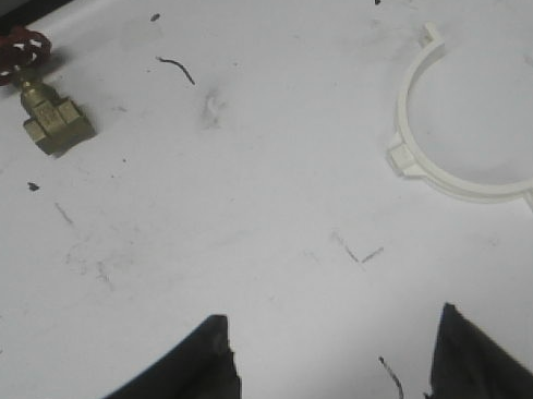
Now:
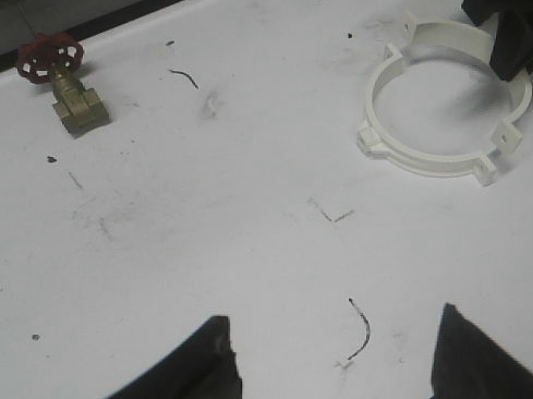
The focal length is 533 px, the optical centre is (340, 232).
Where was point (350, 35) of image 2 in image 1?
[378, 0]
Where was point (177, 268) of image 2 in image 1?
[189, 323]
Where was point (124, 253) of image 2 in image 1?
[130, 306]
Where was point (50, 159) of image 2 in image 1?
[32, 186]
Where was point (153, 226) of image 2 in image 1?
[158, 271]
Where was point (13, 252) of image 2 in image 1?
[7, 306]
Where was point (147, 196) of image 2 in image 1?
[148, 233]
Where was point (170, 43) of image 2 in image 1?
[156, 17]
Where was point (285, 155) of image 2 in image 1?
[301, 175]
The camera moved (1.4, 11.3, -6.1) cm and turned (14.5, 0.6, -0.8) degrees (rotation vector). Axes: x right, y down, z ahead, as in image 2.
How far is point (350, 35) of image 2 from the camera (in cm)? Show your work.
Match in image 1: (378, 0)
Lens distortion: small
Corrected for the turn = (378, 0) rotated by (-14.5, -0.6, 0.8) degrees = (372, 148)
Parallax in y = 148 − 35 = 113 px
Pixels from centre = 148 − 232 = -84 px
Depth = (focal length × move down − pixels from centre × move ahead) ÷ parallax = (533 × 11.3 − (-84) × (-6.1)) ÷ 113 = (6022.9 − 512.4) ÷ 113 = 5510.5 ÷ 113 = 48.8 cm
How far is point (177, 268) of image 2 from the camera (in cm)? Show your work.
Match in image 1: (189, 323)
Lens distortion: small
Corrected for the turn = (189, 323) rotated by (-14.5, -0.6, 0.8) degrees = (168, 470)
Parallax in y = 470 − 268 = 202 px
Pixels from centre = 470 − 232 = 238 px
Depth = (focal length × move down − pixels from centre × move ahead) ÷ parallax = (533 × 11.3 − 238 × (-6.1)) ÷ 202 = (6022.9 − (-1451.8)) ÷ 202 = 7474.7 ÷ 202 = 37.0 cm
